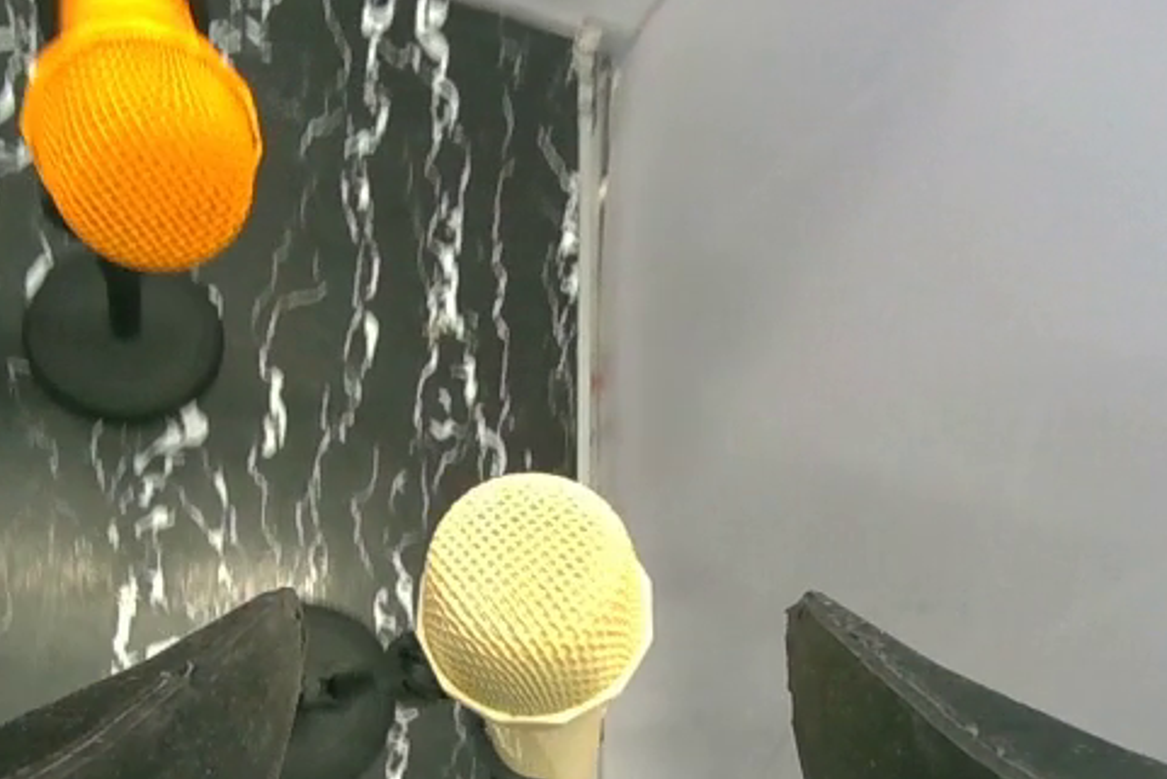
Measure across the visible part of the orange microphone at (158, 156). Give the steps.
True size ≈ 4.6 cm
Endpoints: (32, 156), (260, 156)
Size in pixels = 260 - 32 = 228 px
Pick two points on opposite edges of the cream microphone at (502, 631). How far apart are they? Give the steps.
True size ≈ 4.4 cm
Endpoints: (421, 599), (627, 680)
Size in pixels = √((627 - 421)² + (680 - 599)²) = 221 px
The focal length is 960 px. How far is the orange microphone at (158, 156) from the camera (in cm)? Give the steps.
Distance = focal length · true size / size in pixels = 960 · 4.6 / 228 = 19.4 cm
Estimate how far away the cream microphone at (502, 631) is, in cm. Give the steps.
Distance = focal length · true size / size in pixels = 960 · 4.4 / 221 = 19.1 cm
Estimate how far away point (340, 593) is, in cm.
58.6
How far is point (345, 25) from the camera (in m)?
0.671
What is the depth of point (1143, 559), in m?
0.304
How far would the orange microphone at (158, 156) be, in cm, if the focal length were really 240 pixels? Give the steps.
Distance = focal length · true size / size in pixels = 240 · 4.6 / 228 = 4.8 cm
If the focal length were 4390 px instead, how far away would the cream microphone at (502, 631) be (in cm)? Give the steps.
Distance = focal length · true size / size in pixels = 4390 · 4.4 / 221 = 87.4 cm
